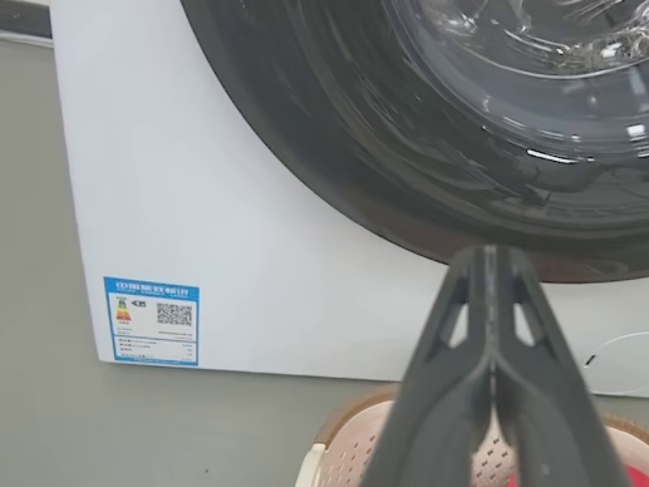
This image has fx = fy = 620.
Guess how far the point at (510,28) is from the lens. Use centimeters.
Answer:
35.1 centimeters
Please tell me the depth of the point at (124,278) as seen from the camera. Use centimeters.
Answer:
48.2 centimeters
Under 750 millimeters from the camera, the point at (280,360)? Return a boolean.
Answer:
True
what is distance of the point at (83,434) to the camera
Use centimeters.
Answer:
53.9 centimeters
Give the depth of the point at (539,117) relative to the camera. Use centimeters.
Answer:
37.1 centimeters
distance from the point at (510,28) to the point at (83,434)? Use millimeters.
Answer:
438 millimeters
